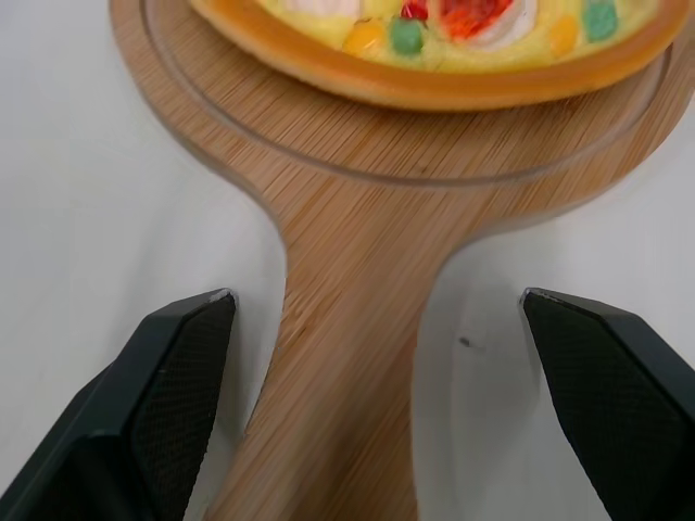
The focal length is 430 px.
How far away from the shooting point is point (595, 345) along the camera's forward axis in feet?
0.24

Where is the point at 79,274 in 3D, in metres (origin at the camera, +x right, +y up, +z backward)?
(-0.067, -0.003, -0.107)

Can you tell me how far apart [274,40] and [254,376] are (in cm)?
8.3

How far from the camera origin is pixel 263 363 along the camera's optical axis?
96 millimetres

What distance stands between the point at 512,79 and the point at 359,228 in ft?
0.19

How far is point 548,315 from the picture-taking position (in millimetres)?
89

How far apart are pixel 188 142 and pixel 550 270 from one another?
105 millimetres

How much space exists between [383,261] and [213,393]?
0.153ft

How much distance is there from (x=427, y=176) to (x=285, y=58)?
4.7cm

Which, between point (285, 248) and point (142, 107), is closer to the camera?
point (285, 248)

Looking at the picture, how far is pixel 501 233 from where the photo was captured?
0.11m

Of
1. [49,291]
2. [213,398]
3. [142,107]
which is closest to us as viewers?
[213,398]

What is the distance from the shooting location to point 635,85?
12.5 centimetres

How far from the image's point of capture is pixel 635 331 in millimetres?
70

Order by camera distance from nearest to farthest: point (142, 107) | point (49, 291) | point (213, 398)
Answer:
point (213, 398) < point (49, 291) < point (142, 107)

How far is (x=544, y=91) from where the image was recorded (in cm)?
11.1

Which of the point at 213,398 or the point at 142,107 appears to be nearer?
the point at 213,398

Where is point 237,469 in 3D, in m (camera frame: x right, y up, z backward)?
(-0.021, -0.040, -0.083)

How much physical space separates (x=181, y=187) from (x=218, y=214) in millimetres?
14

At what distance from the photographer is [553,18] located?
112mm

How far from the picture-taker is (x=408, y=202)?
10.7 centimetres

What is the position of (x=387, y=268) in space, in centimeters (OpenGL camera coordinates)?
(0.9, -0.2, -10.0)

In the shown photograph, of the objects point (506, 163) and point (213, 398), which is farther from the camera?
point (506, 163)
